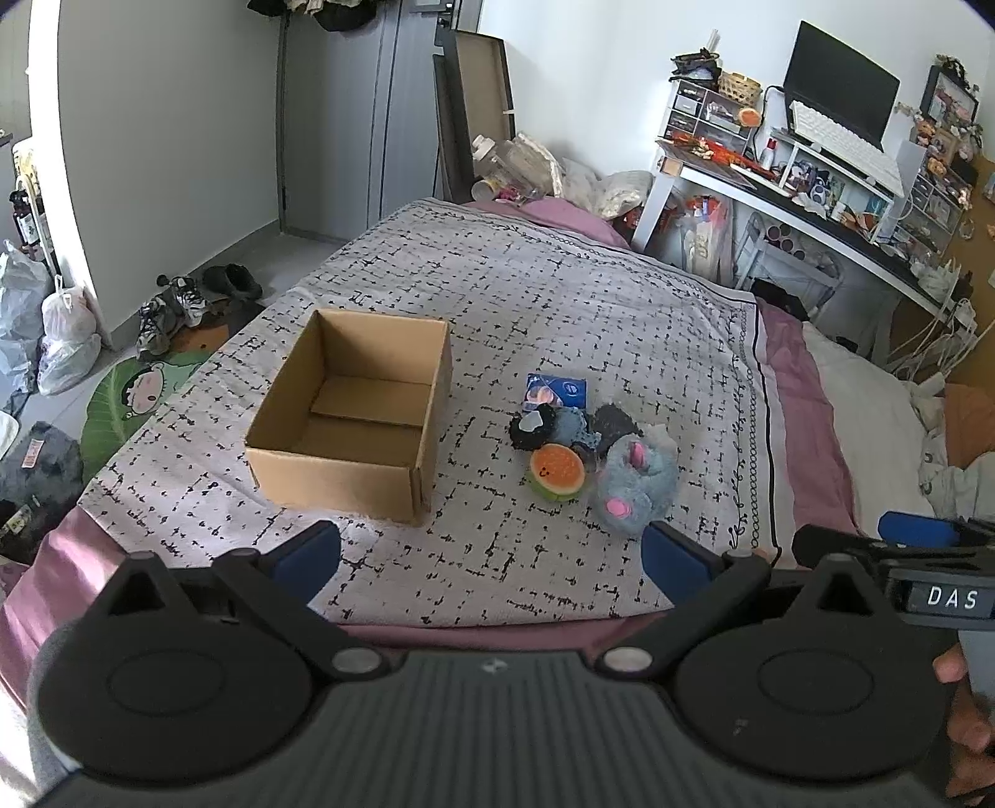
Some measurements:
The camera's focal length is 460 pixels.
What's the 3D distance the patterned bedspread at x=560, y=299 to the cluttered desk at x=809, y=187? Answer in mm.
859 mm
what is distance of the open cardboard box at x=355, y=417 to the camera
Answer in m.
0.489 m
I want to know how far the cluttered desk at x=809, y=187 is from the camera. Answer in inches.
35.5 in
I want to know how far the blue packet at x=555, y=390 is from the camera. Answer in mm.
528 mm
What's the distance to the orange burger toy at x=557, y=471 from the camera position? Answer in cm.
43.4 cm
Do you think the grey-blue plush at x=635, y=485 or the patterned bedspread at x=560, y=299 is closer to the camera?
the grey-blue plush
